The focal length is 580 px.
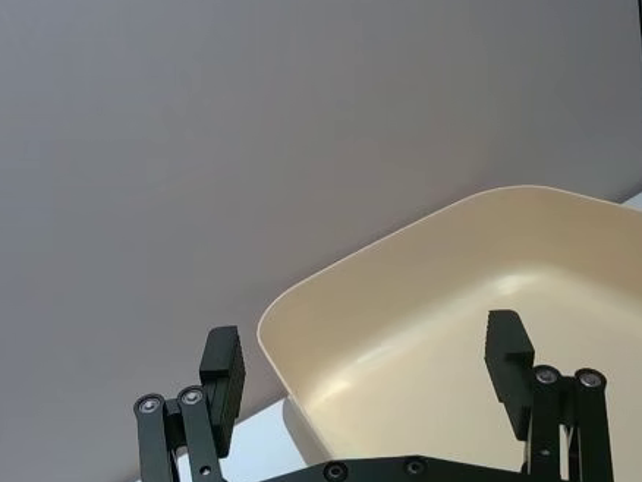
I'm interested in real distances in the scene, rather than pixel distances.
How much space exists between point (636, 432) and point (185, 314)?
10.77 inches

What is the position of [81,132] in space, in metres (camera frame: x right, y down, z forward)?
(-0.130, -0.059, 0.313)

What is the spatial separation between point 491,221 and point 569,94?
145 millimetres

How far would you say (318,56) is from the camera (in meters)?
0.367

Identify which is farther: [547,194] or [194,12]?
[547,194]

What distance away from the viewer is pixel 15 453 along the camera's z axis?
0.349m

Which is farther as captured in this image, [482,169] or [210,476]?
[482,169]

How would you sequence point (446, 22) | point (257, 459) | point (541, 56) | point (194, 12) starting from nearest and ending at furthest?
1. point (194, 12)
2. point (257, 459)
3. point (446, 22)
4. point (541, 56)

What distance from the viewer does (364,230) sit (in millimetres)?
426

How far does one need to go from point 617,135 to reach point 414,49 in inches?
10.24

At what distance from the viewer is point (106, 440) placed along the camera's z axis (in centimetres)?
37.5

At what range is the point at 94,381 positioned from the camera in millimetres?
360

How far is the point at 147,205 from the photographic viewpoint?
343 millimetres

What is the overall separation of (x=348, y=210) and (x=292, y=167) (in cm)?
5.6

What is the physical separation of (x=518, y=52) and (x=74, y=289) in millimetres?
364

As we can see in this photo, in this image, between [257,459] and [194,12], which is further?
[257,459]

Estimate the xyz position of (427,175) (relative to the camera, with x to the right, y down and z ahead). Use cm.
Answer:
(8.1, -5.1, 44.0)

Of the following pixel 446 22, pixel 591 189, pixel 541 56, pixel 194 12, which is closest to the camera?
pixel 194 12

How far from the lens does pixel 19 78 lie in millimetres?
290

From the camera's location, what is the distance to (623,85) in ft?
1.714

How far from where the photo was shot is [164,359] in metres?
0.378

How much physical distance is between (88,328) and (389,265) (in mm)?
204

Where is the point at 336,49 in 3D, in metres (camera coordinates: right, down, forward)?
(0.010, -0.125, 0.372)
